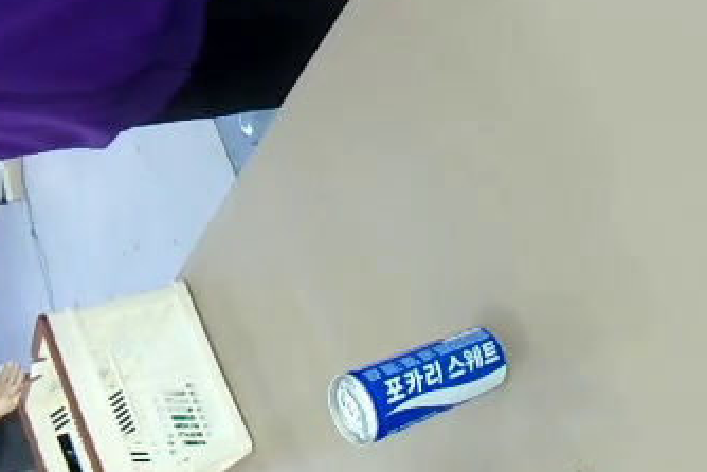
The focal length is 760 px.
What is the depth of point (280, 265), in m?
0.812
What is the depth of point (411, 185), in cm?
62.1
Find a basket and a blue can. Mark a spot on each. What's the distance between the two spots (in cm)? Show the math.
Basket: at (130, 415), depth: about 89.3 cm
Blue can: at (392, 394), depth: about 50.8 cm
Offset in the image plane: about 32.3 cm
Depth offset = 89.3 - 50.8 = 38.5 cm
Straight-line distance = sqrt(offset in the image plane^2 + depth offset^2) = sqrt(32.3^2 + 38.5^2) = 50.3 cm
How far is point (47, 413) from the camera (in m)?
1.171
